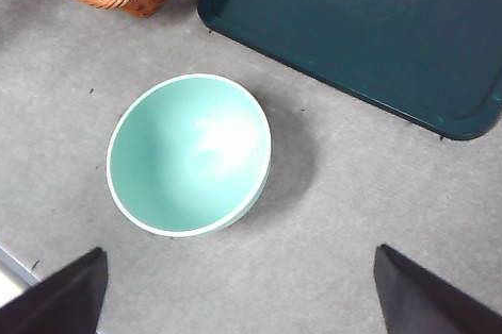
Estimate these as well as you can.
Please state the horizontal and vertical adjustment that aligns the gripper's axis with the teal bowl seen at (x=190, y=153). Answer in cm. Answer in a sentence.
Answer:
Shift 4.1 cm to the left and 7.3 cm down.
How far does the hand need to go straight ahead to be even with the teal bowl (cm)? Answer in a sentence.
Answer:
That'd be 25.4 cm.
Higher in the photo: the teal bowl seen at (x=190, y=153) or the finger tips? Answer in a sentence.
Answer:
In the photo, the teal bowl seen at (x=190, y=153) appears higher than the finger tips.
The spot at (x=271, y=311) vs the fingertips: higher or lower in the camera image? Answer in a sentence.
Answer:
In the camera image, the spot at (x=271, y=311) appears lower than the fingertips.
